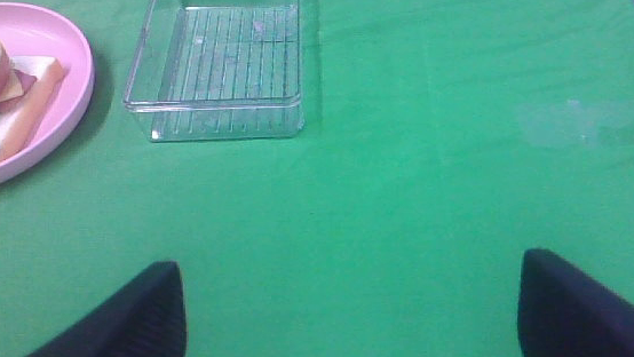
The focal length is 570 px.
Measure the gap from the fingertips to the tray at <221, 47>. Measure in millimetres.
446 millimetres
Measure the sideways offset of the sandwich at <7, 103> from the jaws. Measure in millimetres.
left 253 millimetres
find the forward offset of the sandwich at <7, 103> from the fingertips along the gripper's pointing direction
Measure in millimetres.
332 millimetres
